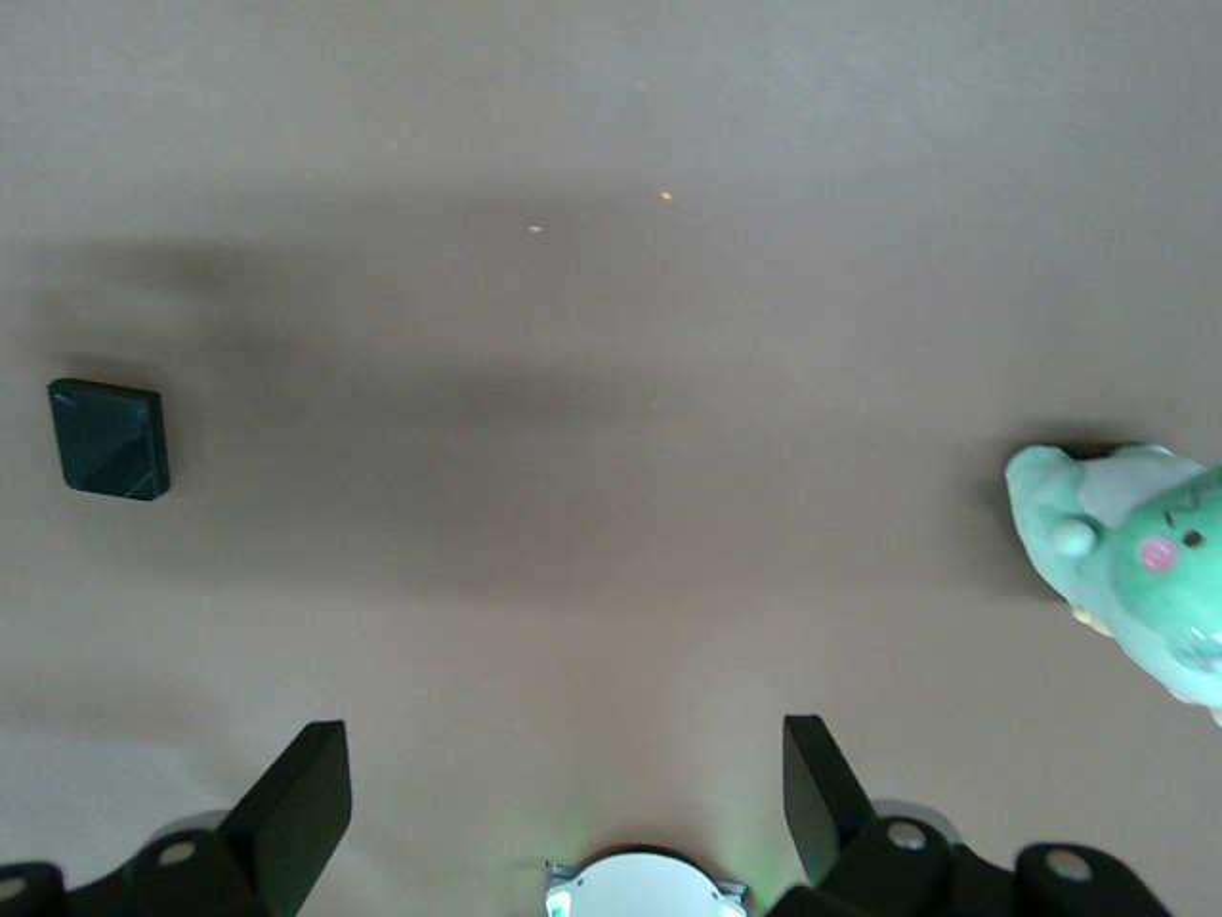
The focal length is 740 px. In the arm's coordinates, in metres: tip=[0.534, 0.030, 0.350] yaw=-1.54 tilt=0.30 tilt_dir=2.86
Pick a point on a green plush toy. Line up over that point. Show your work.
Green plush toy: at (1140, 566)
Going straight down, the gripper lands at: (644, 343)
Gap right in the image ≈ 0.259 m
Gap up in the image ≈ -0.076 m
Image right, in the arm's axes = (cos(yaw), sin(yaw)) = (cos(-1.54), sin(-1.54)) = (0.031, -1.000)
Image up, in the arm's axes = (-sin(yaw), cos(yaw)) = (1.000, 0.031)
Move = gap right · image right + gap up · image up = 0.259 · (0.031, -1.000) + (-0.076) · (1.000, 0.031) = (-0.068, -0.261) m
Goal = tip + move = (0.534, 0.030) + (-0.068, -0.261) = (0.466, -0.231) m
Length of the move = √((-0.068)² + (-0.261)²) = 0.270 m
Already lined up (within 0.02 m)? 0.270 ≥ 0.02, so no
